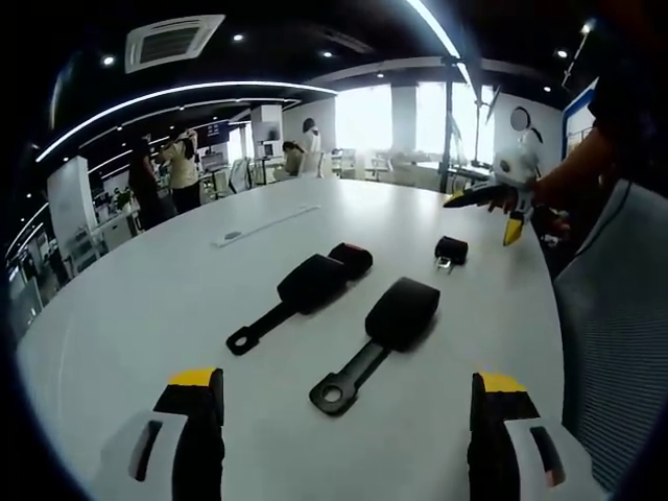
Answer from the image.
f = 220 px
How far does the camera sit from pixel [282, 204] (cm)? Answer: 59.7 cm.
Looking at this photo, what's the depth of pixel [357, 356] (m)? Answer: 0.178 m.
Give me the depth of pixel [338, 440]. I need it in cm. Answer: 11.8 cm.
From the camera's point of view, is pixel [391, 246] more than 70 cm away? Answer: No.
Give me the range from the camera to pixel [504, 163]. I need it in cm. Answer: 27.8 cm.
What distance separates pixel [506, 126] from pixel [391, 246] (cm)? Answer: 404.3 cm.
